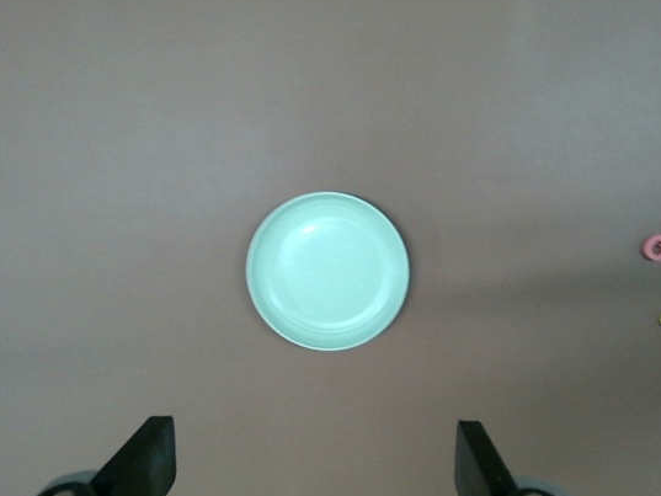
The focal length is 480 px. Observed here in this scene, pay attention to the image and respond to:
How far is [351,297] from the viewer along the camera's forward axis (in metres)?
0.615

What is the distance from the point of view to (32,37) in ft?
1.972

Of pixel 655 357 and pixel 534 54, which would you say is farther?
pixel 655 357

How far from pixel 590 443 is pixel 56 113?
82.3 centimetres

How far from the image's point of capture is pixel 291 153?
1.975ft

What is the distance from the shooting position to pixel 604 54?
56.8 cm

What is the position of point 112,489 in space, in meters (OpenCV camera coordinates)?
(-0.052, 0.058, 0.114)

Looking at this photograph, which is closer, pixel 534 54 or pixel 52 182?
pixel 534 54

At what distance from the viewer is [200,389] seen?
2.121 ft

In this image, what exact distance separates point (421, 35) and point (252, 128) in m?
0.234

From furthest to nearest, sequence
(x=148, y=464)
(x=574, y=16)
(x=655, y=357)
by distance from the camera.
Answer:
(x=655, y=357) > (x=574, y=16) > (x=148, y=464)

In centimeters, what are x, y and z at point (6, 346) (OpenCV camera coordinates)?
(-43.8, 13.4, 65.2)

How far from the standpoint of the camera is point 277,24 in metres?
0.584

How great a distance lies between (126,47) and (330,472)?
0.613 meters

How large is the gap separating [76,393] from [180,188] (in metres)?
0.319

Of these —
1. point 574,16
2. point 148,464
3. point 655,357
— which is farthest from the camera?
point 655,357

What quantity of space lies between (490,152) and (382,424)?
384 mm

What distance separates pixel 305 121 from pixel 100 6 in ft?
0.928

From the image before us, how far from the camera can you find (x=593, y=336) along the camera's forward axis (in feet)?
2.001

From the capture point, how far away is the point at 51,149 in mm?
616

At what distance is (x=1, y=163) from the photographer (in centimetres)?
62.2

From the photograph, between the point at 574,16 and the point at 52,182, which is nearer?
the point at 574,16

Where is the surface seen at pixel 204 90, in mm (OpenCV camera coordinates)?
(-154, -194, 598)
